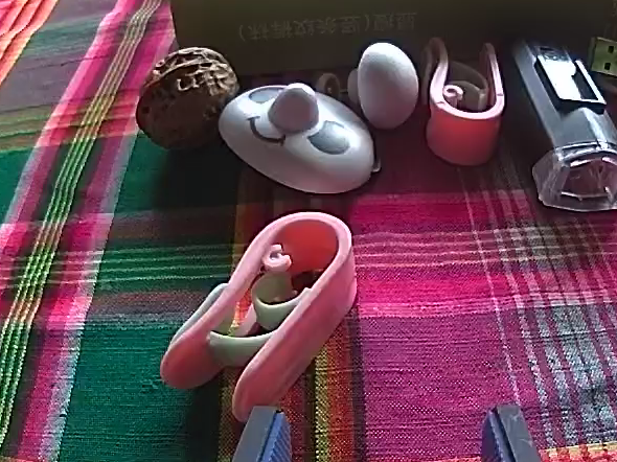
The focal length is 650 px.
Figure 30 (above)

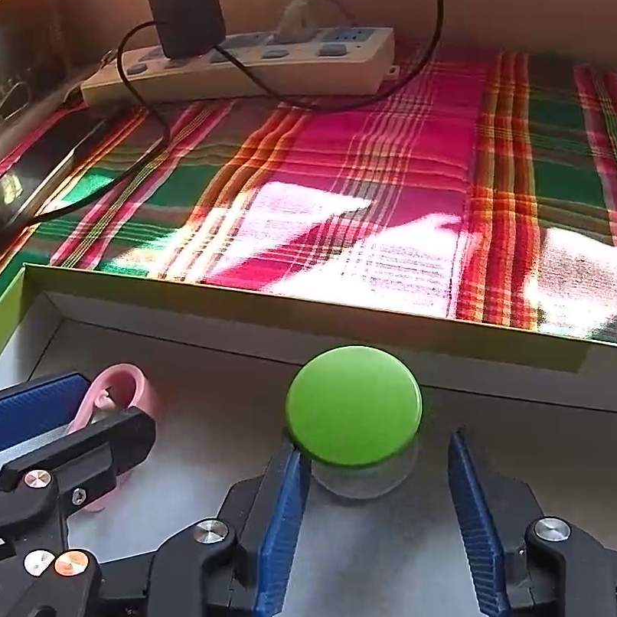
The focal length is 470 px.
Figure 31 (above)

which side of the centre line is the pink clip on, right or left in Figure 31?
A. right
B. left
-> B.
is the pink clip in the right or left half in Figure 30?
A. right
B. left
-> A.
